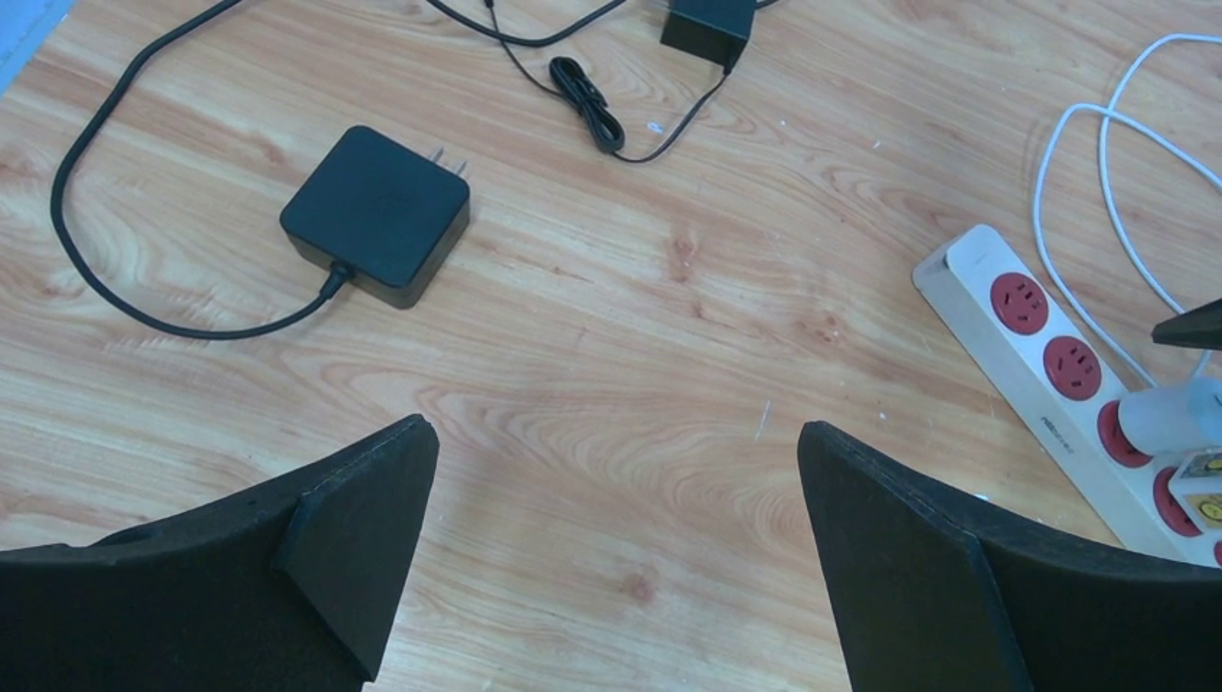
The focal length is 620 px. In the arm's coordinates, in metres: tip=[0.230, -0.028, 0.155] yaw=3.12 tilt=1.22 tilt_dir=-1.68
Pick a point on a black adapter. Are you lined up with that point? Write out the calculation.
Black adapter: at (375, 215)
Where the gripper would land if lowered vertically: (549, 493)
Error right in the picture ≈ -0.086 m
Error up in the picture ≈ 0.112 m
Picture right, in the arm's axes = (cos(yaw), sin(yaw)) = (cos(3.12), sin(3.12)) = (-1.000, 0.022)
Picture up, in the arm's axes = (-sin(yaw), cos(yaw)) = (-0.022, -1.000)
Move = error right × picture right + error up × picture up = -0.086 × (-1.000, 0.022) + 0.112 × (-0.022, -1.000) = (0.084, -0.114) m
Goal = tip + move = (0.230, -0.028) + (0.084, -0.114) = (0.314, -0.142) m
Distance to move = √(0.084² + (-0.114)²) = 0.142 m
Lined up (within 0.02 m)? 0.142 ≥ 0.02, so no
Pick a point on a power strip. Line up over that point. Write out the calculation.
Power strip: at (1016, 332)
Where the gripper would land if lowered vertically: (549, 493)
Error right in the picture ≈ 0.246 m
Error up in the picture ≈ 0.093 m
Picture right, in the arm's axes = (cos(yaw), sin(yaw)) = (cos(3.12), sin(3.12)) = (-1.000, 0.022)
Picture up, in the arm's axes = (-sin(yaw), cos(yaw)) = (-0.022, -1.000)
Move = error right × picture right + error up × picture up = 0.246 × (-1.000, 0.022) + 0.093 × (-0.022, -1.000) = (-0.248, -0.088) m
Goal = tip + move = (0.230, -0.028) + (-0.248, -0.088) = (-0.018, -0.116) m
Distance to move = √((-0.248)² + (-0.088)²) = 0.263 m
Already lined up (within 0.02 m)? 0.263 ≥ 0.02, so no
